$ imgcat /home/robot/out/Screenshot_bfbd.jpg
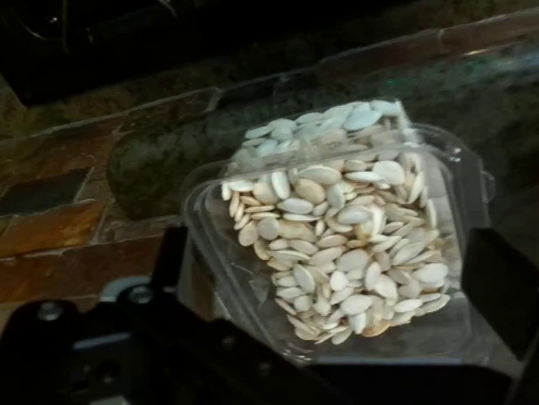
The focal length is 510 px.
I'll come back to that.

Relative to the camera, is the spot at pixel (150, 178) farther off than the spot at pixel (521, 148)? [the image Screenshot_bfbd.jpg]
Yes
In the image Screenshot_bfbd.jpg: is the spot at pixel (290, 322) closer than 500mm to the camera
Yes
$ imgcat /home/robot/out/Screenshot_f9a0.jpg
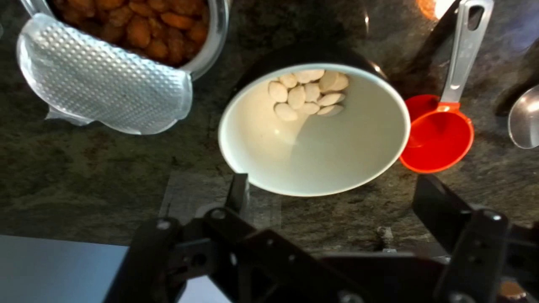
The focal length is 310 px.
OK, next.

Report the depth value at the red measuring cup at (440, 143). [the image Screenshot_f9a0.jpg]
245mm
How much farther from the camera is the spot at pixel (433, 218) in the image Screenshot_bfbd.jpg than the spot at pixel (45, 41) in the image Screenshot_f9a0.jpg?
149mm
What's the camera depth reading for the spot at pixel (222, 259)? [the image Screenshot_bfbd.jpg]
278mm
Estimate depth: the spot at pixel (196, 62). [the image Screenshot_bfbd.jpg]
467mm
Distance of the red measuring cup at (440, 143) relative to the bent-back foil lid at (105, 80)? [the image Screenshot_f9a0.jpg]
235mm
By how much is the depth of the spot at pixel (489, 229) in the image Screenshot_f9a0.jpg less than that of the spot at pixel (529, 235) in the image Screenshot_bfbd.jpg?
230mm
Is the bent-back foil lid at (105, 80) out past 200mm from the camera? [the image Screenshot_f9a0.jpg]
No
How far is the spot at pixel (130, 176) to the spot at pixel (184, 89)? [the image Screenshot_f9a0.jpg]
211mm
